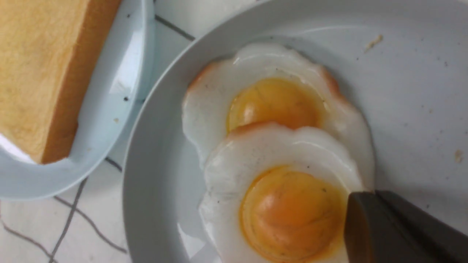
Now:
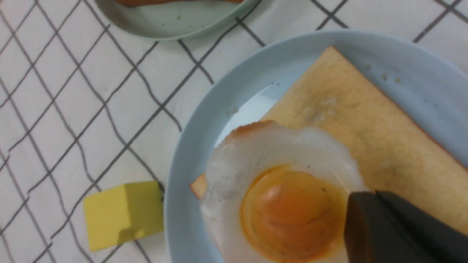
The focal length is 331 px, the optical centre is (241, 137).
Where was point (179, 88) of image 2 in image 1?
out of view
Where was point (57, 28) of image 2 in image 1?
out of view
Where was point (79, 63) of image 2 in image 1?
out of view
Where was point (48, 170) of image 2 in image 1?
out of view
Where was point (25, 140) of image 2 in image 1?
out of view
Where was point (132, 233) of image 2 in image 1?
out of view
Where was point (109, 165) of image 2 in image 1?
out of view
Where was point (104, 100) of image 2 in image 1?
out of view
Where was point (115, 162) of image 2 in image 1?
out of view
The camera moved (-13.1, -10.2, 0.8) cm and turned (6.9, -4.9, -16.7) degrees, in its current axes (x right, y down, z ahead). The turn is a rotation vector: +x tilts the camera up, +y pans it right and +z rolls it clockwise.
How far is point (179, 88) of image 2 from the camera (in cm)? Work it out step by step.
Same point in image 1: out of view, so can't triangulate
Estimated depth ~ 24.2 cm
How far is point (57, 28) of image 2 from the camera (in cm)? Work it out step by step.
Same point in image 1: out of view, so can't triangulate
Estimated depth ~ 30.8 cm
